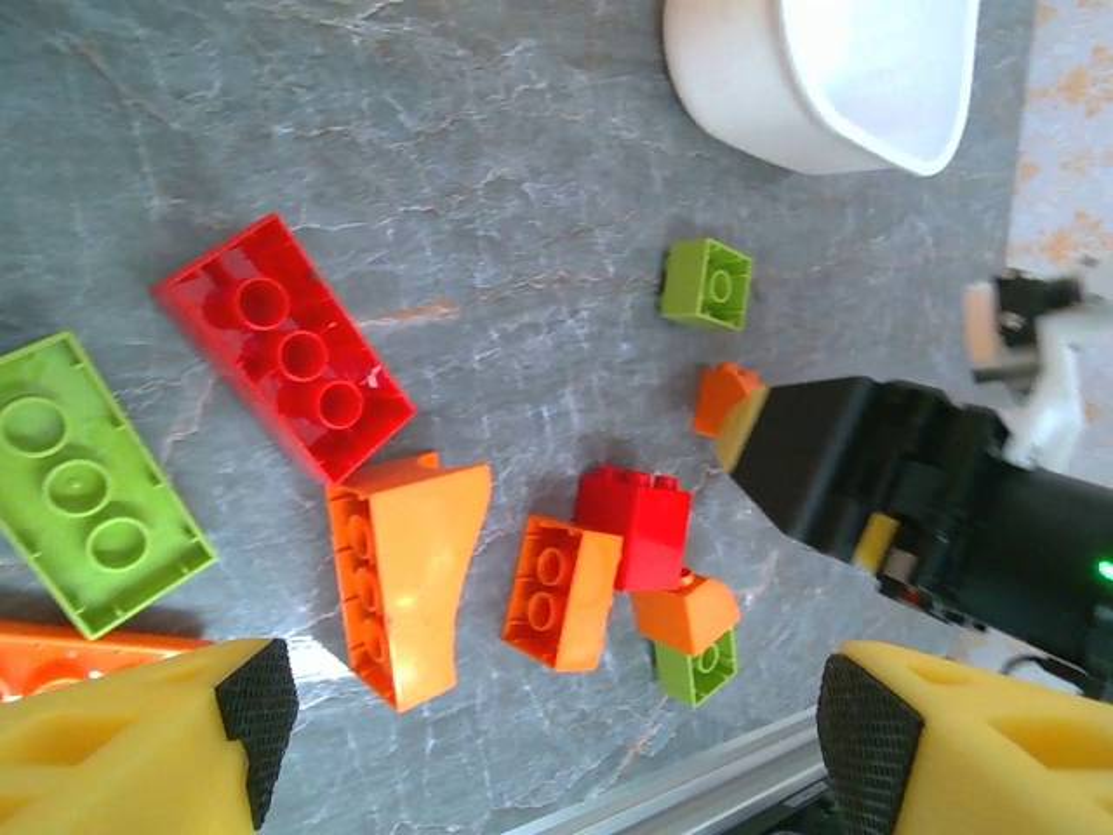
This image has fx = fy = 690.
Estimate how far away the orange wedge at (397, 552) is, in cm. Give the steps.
Physical size ≈ 7.0 cm
Endpoints: (372, 690), (415, 457)
Size in pixels = √((415 - 372)² + (690 - 457)²) = 237 px
Depth = focal length · physical size / size in pixels = 690 · 7.0 / 237 = 20.4 cm
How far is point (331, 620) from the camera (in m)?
0.21
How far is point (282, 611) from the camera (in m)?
0.20
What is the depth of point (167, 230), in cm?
17.0
